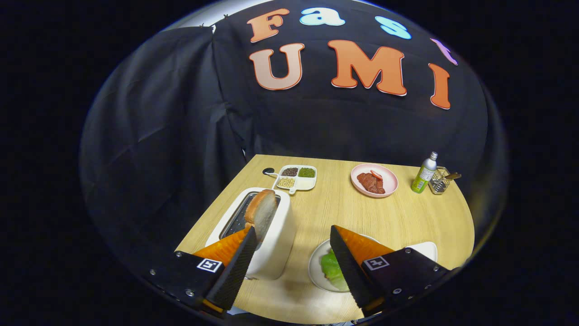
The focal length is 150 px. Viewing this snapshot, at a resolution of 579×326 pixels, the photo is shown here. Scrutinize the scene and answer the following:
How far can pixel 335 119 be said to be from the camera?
70.3 cm

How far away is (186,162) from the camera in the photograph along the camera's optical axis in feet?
2.25

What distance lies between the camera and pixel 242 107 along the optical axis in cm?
84.2

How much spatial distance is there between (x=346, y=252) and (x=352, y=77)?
0.74m

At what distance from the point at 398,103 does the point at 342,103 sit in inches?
11.46

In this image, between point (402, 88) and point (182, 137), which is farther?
point (182, 137)

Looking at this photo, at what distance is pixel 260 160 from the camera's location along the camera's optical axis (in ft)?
2.54

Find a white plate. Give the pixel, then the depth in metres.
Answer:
(317, 266), 0.274 metres

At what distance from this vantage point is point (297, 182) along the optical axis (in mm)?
572

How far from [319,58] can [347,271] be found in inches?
32.19

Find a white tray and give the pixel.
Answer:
(427, 248)

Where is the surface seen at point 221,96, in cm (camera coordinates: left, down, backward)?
(45.2, -52.2, -74.8)

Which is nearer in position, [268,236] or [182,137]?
[268,236]

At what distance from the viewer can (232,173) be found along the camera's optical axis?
40.75 inches

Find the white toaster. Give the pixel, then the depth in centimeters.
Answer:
[276,245], 21.6 centimeters

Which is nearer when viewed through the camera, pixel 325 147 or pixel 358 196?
pixel 358 196

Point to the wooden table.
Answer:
(393,217)

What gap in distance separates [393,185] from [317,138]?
497 mm

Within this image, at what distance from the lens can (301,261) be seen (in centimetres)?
30.5

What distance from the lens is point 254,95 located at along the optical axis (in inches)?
30.41

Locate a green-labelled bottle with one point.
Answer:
[424,173]

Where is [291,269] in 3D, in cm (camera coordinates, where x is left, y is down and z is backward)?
(0.6, 28.4, -28.6)

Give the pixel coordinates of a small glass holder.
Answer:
[439, 181]
